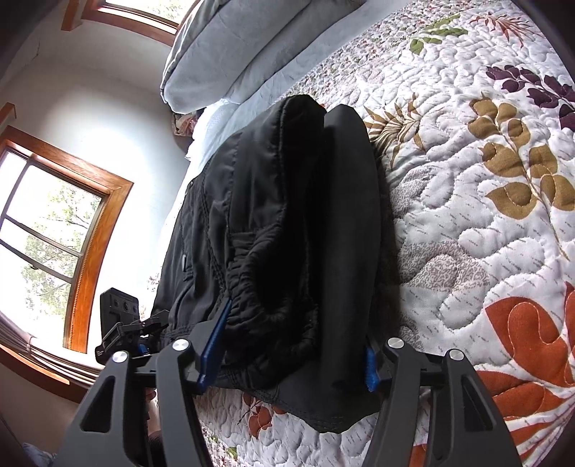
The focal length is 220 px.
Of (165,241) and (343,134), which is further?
(165,241)

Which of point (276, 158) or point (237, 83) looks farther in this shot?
point (237, 83)

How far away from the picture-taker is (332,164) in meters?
0.11

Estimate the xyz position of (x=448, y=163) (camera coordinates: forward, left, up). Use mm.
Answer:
(97, -94, 48)

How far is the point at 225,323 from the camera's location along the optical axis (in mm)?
94

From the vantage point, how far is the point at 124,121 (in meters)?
1.27

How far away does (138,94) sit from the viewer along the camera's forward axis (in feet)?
4.47

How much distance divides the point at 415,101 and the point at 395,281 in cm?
14.5

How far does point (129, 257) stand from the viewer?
122.4 centimetres

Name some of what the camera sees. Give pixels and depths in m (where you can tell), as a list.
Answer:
- quilt [485, 251]
- wood-framed window [54, 233]
- pants [287, 215]: 0.094 m

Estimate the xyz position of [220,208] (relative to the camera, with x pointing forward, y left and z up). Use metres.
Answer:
(0.120, 0.038, 0.021)

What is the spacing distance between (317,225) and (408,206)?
5.9 centimetres

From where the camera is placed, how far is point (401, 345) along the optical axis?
74 millimetres

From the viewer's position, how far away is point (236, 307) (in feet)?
0.31

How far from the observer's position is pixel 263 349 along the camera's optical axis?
0.09m

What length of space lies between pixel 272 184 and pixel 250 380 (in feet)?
0.33

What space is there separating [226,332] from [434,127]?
175mm

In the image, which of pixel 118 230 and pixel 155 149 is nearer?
pixel 118 230
